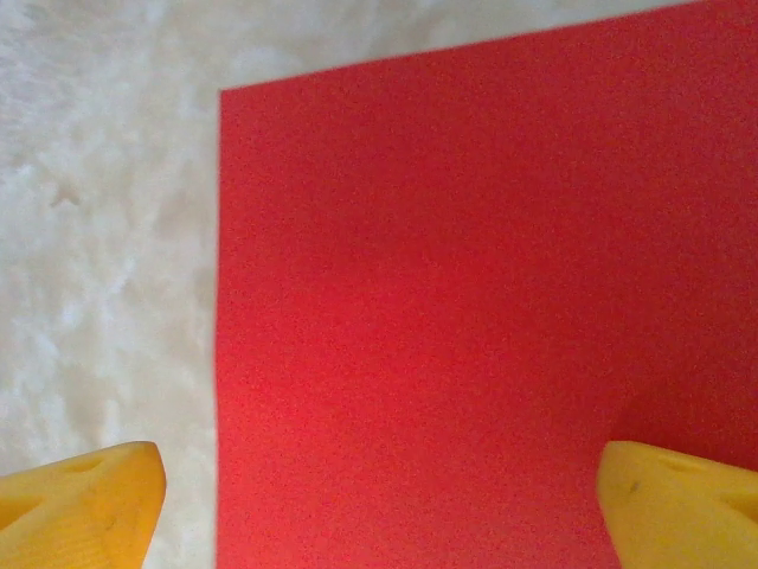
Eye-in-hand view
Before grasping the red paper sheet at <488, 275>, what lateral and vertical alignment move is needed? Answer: Go 2.4 centimetres to the right and 2.9 centimetres up.
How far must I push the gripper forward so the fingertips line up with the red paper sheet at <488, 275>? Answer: Close to 2.7 centimetres.
